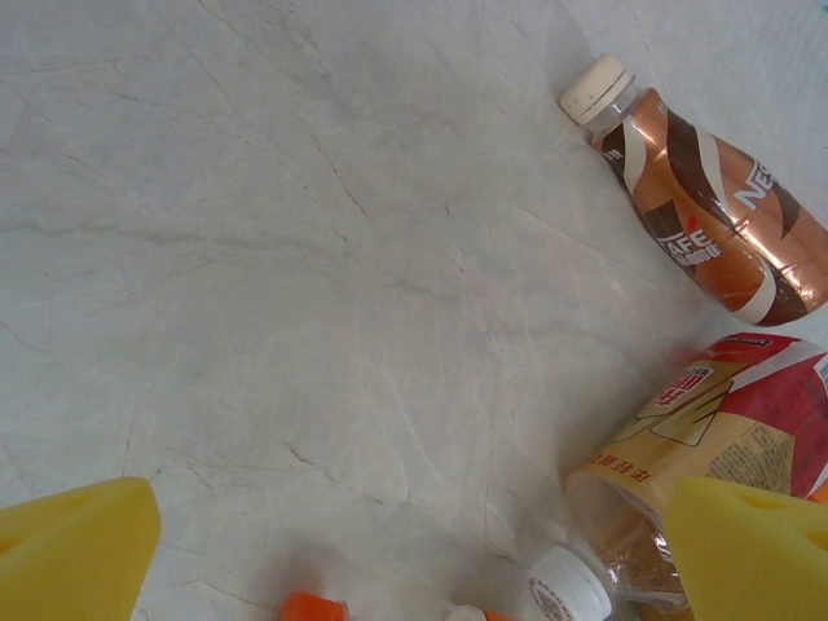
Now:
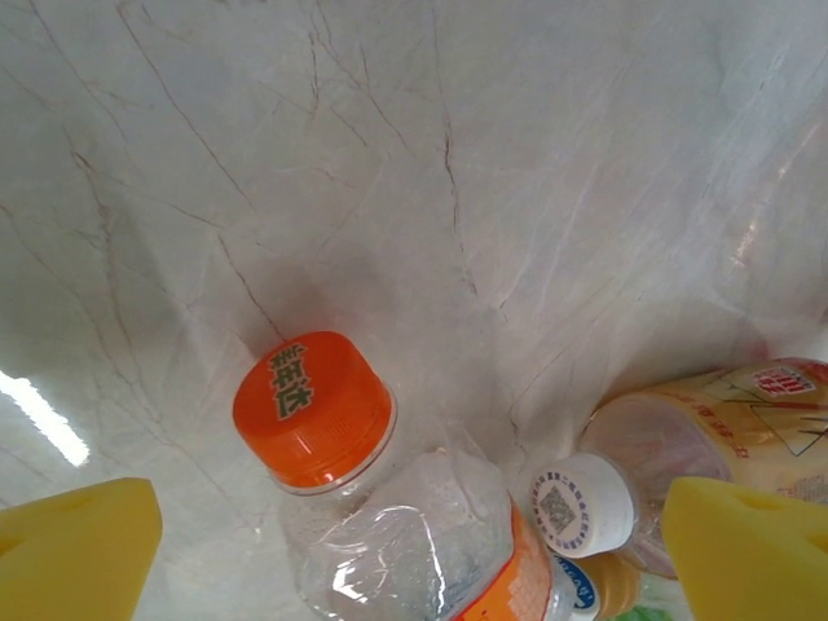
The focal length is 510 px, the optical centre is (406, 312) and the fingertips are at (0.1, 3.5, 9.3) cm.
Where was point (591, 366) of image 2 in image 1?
[524, 477]
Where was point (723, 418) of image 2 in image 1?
[625, 456]
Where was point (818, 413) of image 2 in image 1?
[713, 393]
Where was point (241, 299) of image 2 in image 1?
[240, 606]
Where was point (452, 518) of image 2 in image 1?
out of view
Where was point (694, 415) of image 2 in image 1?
[601, 470]
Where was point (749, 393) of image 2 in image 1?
[650, 417]
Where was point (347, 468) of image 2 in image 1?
out of view
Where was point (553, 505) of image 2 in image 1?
[549, 606]
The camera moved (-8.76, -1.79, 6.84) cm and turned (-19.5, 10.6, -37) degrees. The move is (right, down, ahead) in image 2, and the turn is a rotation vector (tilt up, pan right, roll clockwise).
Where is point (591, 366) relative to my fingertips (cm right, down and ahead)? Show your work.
In image 1: (524, 477)
Lens distortion: small
Without the rotation = (524, 477) rotated by (19.5, -10.6, 37) degrees = (367, 314)
Parallax in x = 367 - 591 = -224 px
Pixels from centre = 367 - 406 = -39 px
Depth = (focal length * move right - pixels from centre * move ahead) / parallax = (510 * (-8.76) - (-39) * 6.84) / (-224) = (-4467.6 - (-266.76)) / (-224) = -4200.84 / (-224) = 18.8 cm
Right of the camera = (x - centre x) * depth / focal length = (591 - 406) * 18.8 / 510 = 6.8 cm
Down from the camera = (y - centre y) * depth / focal length = (366 - 312) * 18.8 / 510 = 2.0 cm
From the fingertips = (right, down, depth) - fingertips = (6.8, 2.0, 18.8) - (0.1, 3.5, 9.3) = (6.7, -1.5, 9.5) cm
Is that point where the fingertips would close? no
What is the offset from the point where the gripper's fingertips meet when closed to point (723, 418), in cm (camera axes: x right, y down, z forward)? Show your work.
In image 1: (625, 456)
Lens distortion: small
Without the rotation = (625, 456) rotated by (19.5, -10.6, 37) degrees = (452, 350)
Parallax in x = 452 - 723 = -271 px
Pixels from centre = 452 - 406 = 46 px
Depth = (focal length * move right - pixels from centre * move ahead) / parallax = (510 * (-8.76) - 46 * 6.84) / (-271) = (-4467.6 - 314.64) / (-271) = -4782.24 / (-271) = 17.6 cm
Right of the camera: about 11.1 cm
Down from the camera: about 3.7 cm
From the fingertips = (right, down, depth) - fingertips = (11.1, 3.7, 17.6) - (0.1, 3.5, 9.3) = (11.0, 0.2, 8.3) cm
Is that point where the fingertips would close? no
